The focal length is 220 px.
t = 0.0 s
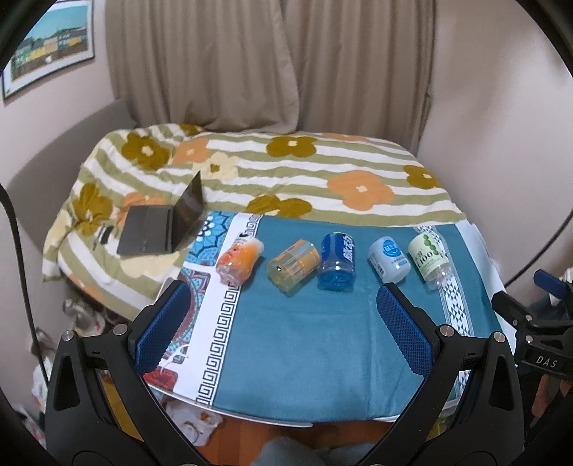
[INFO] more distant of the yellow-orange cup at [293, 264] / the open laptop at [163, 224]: open laptop
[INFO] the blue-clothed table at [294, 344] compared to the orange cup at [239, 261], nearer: blue-clothed table
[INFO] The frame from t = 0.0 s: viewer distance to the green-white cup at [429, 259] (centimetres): 35
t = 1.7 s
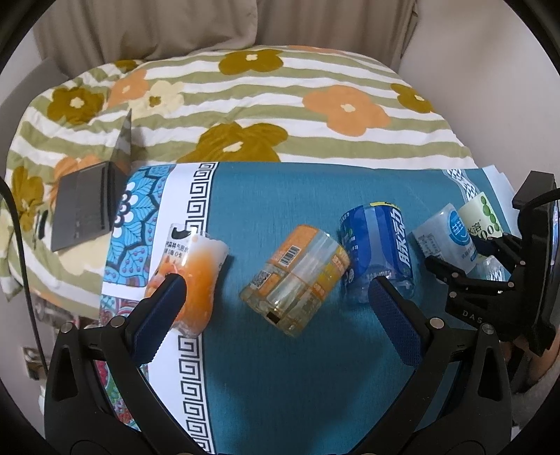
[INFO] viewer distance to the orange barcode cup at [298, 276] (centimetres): 15
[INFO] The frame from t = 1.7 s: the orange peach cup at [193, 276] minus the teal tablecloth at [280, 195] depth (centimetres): -10
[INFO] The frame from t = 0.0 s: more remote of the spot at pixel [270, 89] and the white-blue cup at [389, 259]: spot at pixel [270, 89]
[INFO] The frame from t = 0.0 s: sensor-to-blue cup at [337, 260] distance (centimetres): 35
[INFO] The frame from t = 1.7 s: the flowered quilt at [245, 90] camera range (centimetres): 64
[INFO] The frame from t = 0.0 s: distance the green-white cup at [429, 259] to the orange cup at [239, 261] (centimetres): 35
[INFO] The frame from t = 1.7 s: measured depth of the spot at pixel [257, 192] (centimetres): 25
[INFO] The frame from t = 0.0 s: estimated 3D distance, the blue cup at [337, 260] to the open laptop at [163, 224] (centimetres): 70
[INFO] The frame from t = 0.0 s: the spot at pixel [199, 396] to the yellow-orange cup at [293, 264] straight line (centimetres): 26
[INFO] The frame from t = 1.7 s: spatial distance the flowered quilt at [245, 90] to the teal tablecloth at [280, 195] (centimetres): 57
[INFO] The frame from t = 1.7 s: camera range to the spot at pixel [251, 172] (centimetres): 26
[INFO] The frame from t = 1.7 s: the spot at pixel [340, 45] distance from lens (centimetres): 95
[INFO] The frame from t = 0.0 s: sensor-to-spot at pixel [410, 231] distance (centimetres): 49
